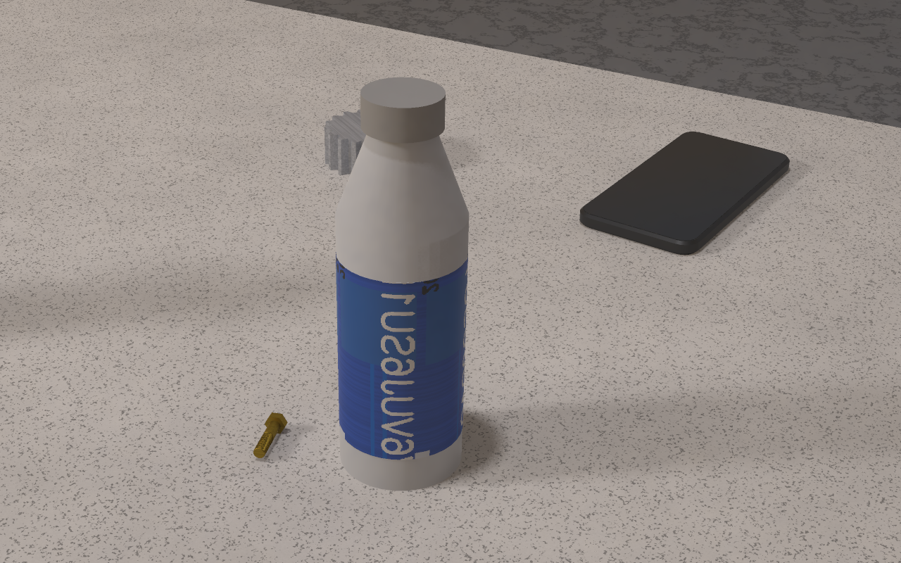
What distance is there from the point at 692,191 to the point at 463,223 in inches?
11.84

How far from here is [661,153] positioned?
81.2cm

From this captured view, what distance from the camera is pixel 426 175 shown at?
0.484 m

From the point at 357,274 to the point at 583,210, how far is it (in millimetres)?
270

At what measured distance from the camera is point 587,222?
740 mm

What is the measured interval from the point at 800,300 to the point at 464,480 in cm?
22.5

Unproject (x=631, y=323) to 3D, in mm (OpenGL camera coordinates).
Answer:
(86, -20, -654)

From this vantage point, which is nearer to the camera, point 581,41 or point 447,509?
point 447,509

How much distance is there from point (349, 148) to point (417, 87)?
1.000 ft

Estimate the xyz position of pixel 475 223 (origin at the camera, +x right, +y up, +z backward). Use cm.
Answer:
(1.4, 3.1, -74.4)

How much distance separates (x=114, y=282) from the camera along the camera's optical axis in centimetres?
67.8

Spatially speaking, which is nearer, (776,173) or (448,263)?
(448,263)

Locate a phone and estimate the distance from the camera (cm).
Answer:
(685, 192), 76.5 cm

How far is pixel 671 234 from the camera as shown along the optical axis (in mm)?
719

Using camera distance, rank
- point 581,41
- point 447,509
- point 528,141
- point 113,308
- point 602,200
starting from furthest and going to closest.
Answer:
point 581,41
point 528,141
point 602,200
point 113,308
point 447,509

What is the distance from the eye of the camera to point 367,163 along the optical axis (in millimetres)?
486

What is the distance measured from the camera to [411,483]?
53.6 centimetres

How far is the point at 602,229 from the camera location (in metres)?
0.736

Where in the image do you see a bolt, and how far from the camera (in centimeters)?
(269, 433), 55.8 centimeters
